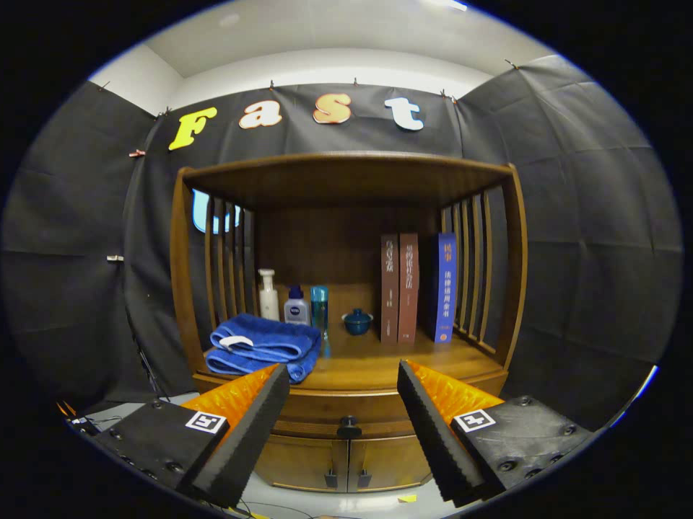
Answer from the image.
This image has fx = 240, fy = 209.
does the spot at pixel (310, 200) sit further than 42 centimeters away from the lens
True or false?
True

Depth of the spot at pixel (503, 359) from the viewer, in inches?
I'd say 12 inches.

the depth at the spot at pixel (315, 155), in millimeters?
Depth: 289 millimeters.

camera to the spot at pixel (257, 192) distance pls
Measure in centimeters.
Looks like 44 centimeters.

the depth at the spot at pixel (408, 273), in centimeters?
I'd estimate 48 centimeters.

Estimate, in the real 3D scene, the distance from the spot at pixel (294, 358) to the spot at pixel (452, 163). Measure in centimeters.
~41 centimeters

